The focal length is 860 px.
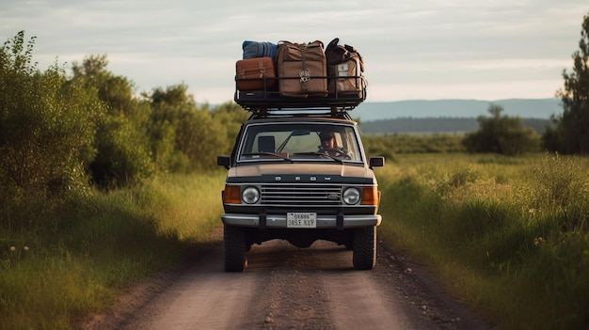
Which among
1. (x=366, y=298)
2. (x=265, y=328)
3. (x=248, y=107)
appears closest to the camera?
(x=265, y=328)

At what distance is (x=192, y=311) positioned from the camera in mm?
8422

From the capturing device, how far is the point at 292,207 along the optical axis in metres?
10.6

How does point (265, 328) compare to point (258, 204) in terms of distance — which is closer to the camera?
point (265, 328)

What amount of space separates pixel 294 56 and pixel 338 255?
313 centimetres

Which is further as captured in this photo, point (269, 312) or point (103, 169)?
point (103, 169)

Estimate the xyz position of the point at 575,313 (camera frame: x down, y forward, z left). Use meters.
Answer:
(1.22, 7.07, -2.31)

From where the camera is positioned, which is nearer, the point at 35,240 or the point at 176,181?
the point at 35,240

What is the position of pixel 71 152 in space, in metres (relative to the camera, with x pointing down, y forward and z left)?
(-0.23, 16.12, 4.18)

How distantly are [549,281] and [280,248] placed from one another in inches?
245

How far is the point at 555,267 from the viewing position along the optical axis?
8320 mm

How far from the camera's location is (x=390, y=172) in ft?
110

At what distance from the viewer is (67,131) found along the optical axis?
51.2 feet

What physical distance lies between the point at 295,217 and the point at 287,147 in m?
1.55

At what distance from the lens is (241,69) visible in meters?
11.9

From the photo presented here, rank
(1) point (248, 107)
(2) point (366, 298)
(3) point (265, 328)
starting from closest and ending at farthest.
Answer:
(3) point (265, 328)
(2) point (366, 298)
(1) point (248, 107)

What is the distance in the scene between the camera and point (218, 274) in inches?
433

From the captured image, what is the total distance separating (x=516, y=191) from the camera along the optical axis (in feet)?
48.2

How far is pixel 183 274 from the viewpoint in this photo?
11.1 metres

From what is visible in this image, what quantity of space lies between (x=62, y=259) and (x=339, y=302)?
12.3 feet

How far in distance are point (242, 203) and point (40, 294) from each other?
3079 millimetres

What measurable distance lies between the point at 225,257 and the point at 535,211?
450cm

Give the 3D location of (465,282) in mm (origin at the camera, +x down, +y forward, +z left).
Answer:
(1282, 9359, -1861)
